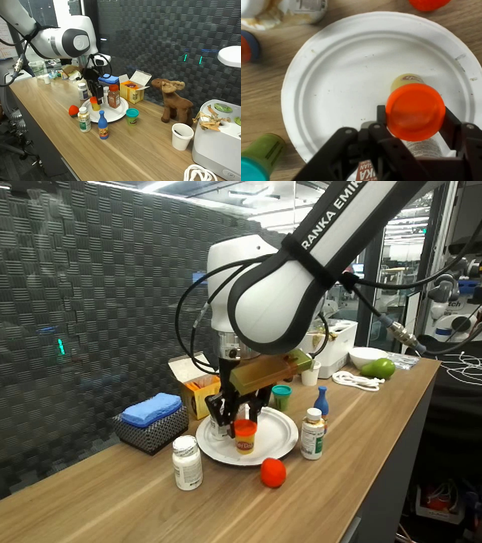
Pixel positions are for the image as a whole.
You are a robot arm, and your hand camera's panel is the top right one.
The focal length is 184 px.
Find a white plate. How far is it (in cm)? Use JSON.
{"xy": [343, 70], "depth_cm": 19.3}
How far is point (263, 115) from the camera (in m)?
0.224
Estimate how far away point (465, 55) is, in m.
0.168
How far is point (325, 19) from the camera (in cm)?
17.9
